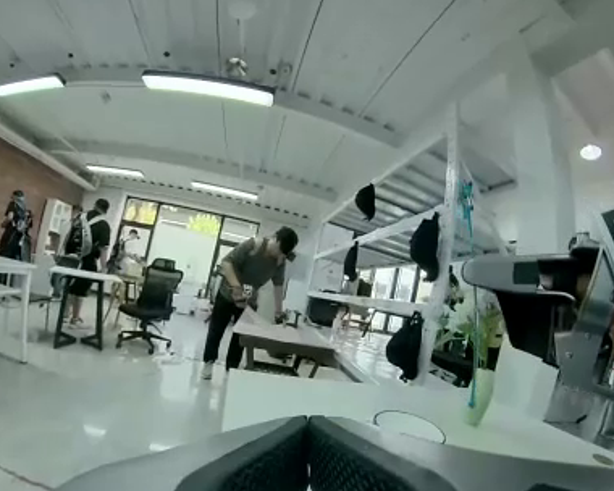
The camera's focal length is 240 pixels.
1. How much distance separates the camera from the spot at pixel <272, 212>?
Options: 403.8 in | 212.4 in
212.4 in
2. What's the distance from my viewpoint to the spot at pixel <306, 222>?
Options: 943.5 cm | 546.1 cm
546.1 cm
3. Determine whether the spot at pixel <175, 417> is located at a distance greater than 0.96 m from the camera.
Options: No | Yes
Yes
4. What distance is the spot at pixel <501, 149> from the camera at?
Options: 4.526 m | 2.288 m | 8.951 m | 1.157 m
2.288 m
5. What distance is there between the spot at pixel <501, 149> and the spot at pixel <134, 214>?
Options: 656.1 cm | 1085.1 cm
656.1 cm
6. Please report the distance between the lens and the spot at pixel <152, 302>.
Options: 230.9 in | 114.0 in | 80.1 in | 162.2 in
114.0 in
